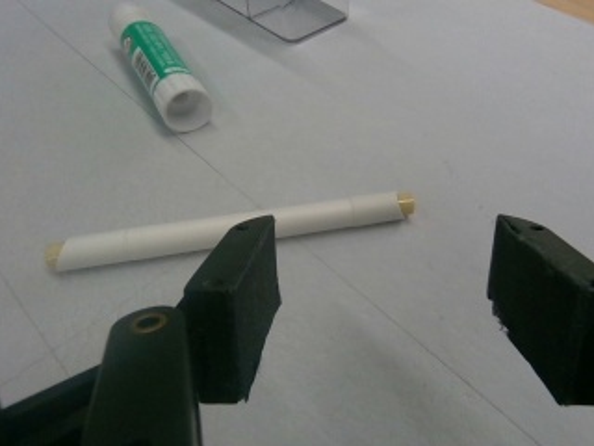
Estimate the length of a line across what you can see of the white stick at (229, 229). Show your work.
Physical size: about 14.5 cm
Opposite edges: (46, 257), (413, 203)
Size in pixels = sqrt((413 - 46)^2 + (257 - 203)^2) = 371 px
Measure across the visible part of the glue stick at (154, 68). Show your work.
Physical size: about 2.2 cm
Opposite edges: (140, 77), (177, 55)
Size in pixels = sqrt((177 - 140)^2 + (77 - 55)^2) = 43 px
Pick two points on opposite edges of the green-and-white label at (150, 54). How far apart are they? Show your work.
Physical size: about 2.1 cm
Opposite edges: (134, 65), (168, 43)
Size in pixels = sqrt((168 - 134)^2 + (65 - 43)^2) = 40 px
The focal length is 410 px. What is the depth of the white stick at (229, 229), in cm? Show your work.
Distance = focal length * physical size / size in pixels = 410 * 14.5 / 371 = 16.0 cm
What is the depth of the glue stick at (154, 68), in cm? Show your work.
Distance = focal length * physical size / size in pixels = 410 * 2.2 / 43 = 21.0 cm
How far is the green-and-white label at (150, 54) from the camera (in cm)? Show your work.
Distance = focal length * physical size / size in pixels = 410 * 2.1 / 40 = 21.5 cm
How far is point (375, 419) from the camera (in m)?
0.134
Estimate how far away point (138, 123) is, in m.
0.211
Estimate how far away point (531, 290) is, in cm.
8.1
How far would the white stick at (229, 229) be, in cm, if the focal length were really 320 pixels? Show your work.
Distance = focal length * physical size / size in pixels = 320 * 14.5 / 371 = 12.5 cm
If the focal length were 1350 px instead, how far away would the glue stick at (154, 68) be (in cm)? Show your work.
Distance = focal length * physical size / size in pixels = 1350 * 2.2 / 43 = 69.1 cm
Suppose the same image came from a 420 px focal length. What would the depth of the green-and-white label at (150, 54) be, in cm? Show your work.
Distance = focal length * physical size / size in pixels = 420 * 2.1 / 40 = 22.1 cm
